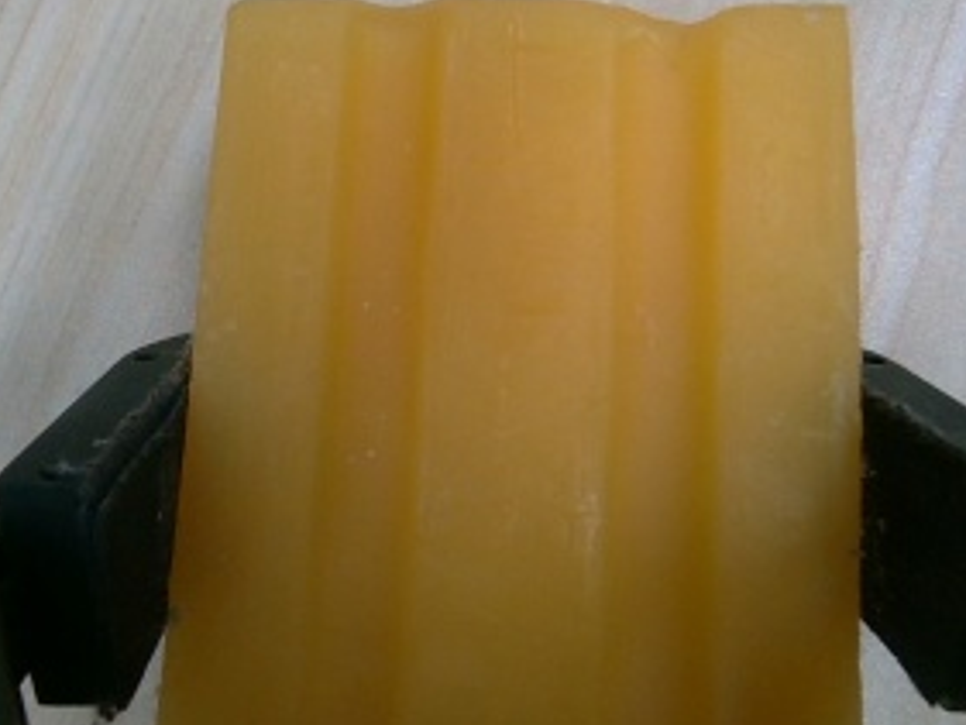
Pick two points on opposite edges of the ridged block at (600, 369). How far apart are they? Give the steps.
Actual size: about 6.4 cm
Opposite edges: (194, 369), (857, 369)
Size in the image = 857 - 194 = 663 px
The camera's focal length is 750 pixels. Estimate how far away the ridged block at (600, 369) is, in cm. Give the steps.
Distance = focal length * actual size / size in the image = 750 * 6.4 / 663 = 7.2 cm
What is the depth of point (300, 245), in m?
0.074
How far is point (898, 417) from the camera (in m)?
0.073
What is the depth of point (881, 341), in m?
0.107
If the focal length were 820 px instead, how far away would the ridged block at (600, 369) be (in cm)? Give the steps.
Distance = focal length * actual size / size in the image = 820 * 6.4 / 663 = 7.9 cm
